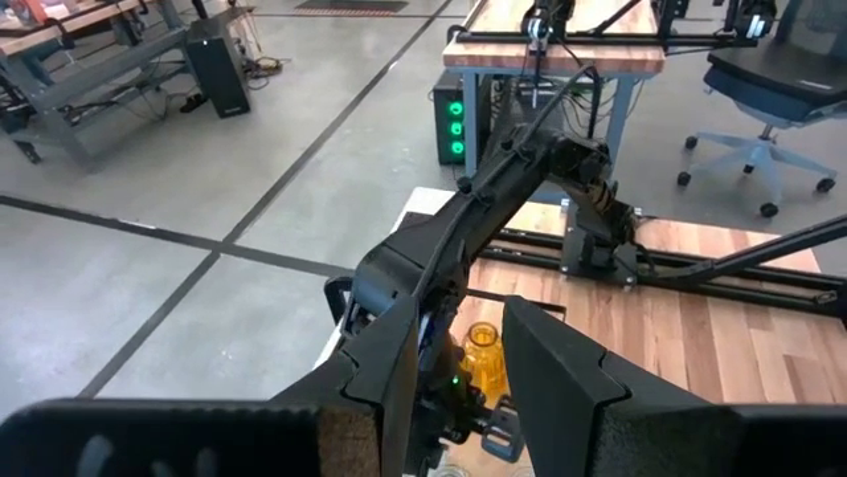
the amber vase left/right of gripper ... right
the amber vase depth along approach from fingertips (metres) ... 0.346
